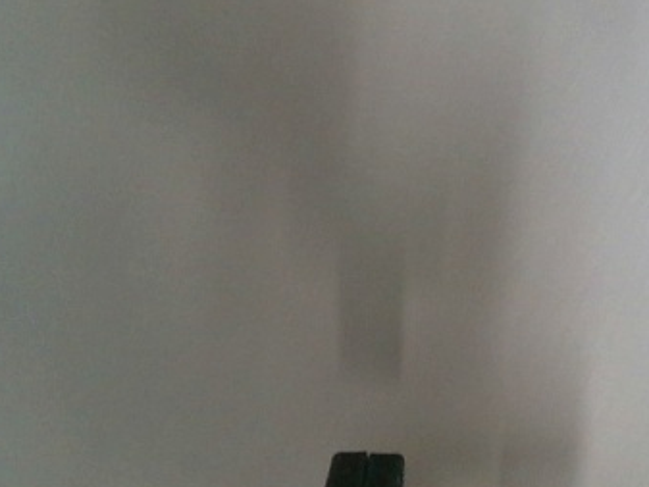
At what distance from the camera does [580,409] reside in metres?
0.131

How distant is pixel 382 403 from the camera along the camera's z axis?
5.55 inches

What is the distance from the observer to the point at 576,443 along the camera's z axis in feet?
0.433

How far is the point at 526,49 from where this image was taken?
125 mm

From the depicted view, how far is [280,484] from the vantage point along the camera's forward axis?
5.87 inches

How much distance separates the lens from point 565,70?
0.407 ft

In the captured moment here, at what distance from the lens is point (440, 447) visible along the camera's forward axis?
5.47 inches

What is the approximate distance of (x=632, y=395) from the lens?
0.128 m

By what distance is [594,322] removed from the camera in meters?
0.128
